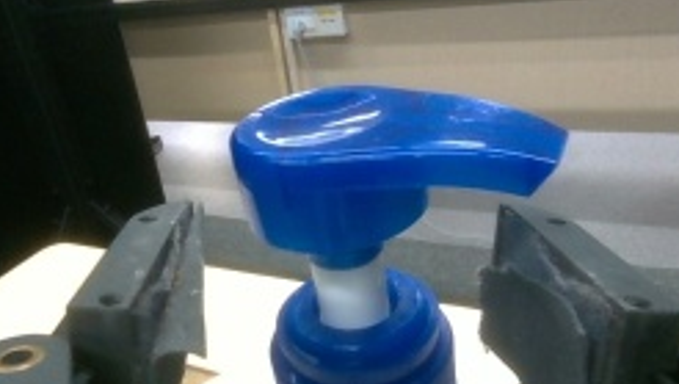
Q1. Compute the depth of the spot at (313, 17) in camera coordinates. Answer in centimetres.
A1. around 160.6 cm

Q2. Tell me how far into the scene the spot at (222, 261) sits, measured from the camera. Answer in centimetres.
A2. around 180.1 cm

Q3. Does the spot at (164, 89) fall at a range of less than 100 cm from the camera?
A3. no

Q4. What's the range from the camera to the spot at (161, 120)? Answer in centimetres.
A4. around 201.9 cm

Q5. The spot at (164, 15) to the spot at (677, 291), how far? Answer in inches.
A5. around 51.7 in

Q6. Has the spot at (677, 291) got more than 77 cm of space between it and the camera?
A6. yes

